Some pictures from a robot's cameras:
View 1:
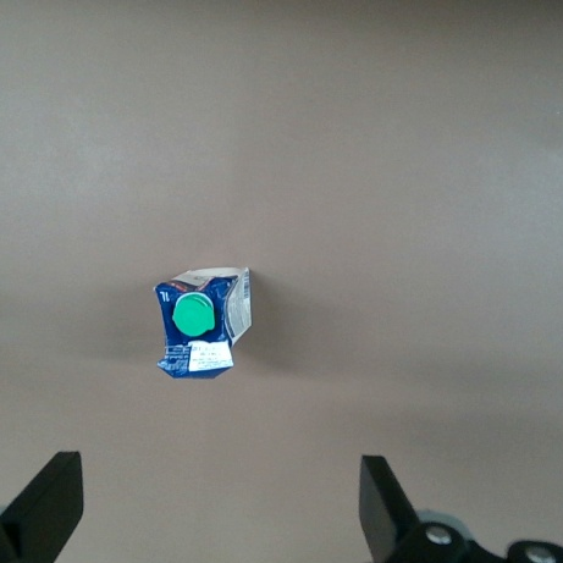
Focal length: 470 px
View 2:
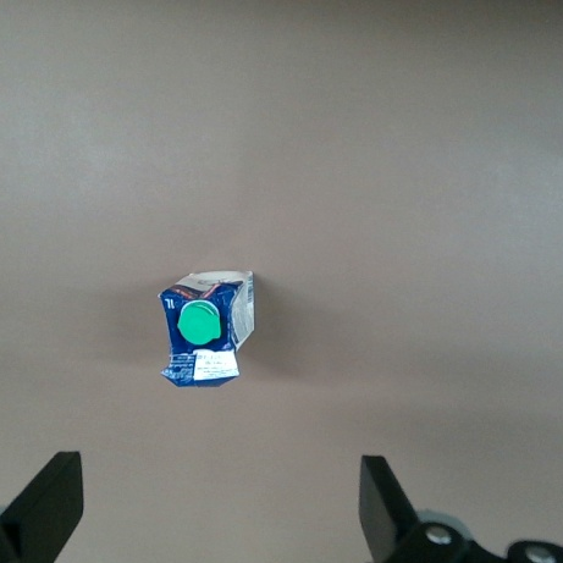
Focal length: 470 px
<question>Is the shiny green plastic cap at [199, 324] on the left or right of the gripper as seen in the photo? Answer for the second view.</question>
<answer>left</answer>
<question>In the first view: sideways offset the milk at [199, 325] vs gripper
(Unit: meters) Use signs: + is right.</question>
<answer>-0.032</answer>
